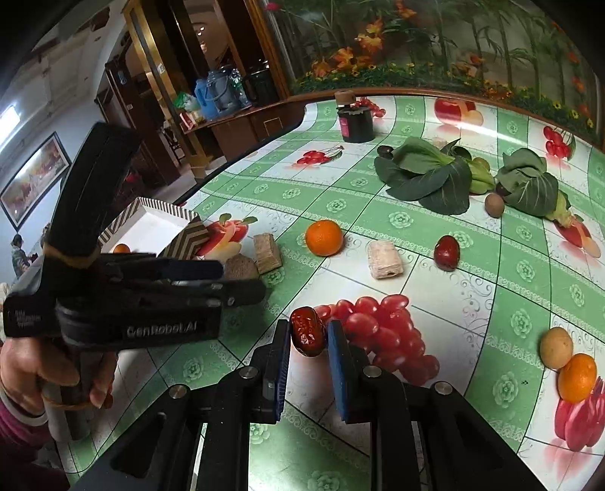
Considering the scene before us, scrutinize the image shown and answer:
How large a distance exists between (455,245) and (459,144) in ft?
0.87

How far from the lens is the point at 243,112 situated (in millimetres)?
1174

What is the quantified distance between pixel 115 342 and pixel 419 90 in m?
1.19

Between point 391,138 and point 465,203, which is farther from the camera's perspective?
point 391,138

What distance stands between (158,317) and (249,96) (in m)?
1.52

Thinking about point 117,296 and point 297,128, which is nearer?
point 117,296

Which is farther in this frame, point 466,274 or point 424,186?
point 424,186

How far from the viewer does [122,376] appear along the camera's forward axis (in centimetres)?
15.9

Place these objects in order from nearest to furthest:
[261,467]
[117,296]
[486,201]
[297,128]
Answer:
[117,296] → [261,467] → [486,201] → [297,128]

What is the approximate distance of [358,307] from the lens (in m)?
0.15

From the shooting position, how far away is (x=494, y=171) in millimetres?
219

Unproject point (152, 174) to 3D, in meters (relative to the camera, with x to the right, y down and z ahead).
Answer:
(-2.478, -1.536, 2.987)

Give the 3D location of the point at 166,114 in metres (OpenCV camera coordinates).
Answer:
(-1.331, -1.485, 1.581)

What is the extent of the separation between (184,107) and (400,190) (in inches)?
76.86

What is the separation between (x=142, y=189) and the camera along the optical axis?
2.56m

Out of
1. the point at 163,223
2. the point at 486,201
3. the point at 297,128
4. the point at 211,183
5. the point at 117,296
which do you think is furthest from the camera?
the point at 297,128

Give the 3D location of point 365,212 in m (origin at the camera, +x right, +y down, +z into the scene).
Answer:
(0.060, -0.055, 0.217)

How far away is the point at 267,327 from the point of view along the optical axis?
0.16 metres

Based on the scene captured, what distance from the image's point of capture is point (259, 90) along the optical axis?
1.06m

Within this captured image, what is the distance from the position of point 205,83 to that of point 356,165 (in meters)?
1.61

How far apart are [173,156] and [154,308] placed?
15.202 feet

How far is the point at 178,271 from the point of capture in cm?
17.2

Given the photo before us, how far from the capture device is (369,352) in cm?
13.3
